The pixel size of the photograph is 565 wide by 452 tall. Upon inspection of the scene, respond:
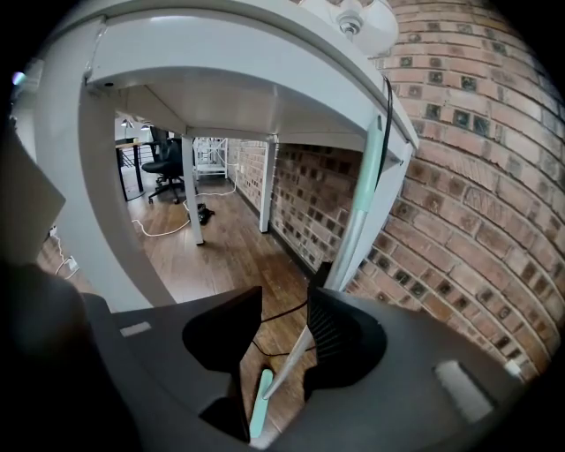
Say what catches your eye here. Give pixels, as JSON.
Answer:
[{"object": "handle", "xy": [360, 194]}, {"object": "broom", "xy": [257, 408]}]

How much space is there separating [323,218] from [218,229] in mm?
856

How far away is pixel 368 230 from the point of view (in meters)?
0.344

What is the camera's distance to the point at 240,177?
1711 millimetres

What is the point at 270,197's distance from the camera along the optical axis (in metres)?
0.980

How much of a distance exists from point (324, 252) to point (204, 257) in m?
0.724

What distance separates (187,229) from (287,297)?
0.947 m

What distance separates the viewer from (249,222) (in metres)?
1.220

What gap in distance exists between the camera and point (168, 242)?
2.625 feet

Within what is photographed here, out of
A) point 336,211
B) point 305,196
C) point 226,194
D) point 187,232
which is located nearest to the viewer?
point 336,211

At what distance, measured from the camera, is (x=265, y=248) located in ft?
3.104

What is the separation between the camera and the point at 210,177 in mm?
2459

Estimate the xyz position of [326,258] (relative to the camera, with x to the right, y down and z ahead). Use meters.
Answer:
(0.207, 0.176, 0.623)

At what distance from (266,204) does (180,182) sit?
153.3 centimetres

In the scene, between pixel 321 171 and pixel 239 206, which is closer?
pixel 321 171

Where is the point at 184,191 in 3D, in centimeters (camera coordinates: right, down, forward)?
(-144.9, -45.5, 167.4)

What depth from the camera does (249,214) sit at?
1353 mm

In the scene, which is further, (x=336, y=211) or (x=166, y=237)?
(x=166, y=237)
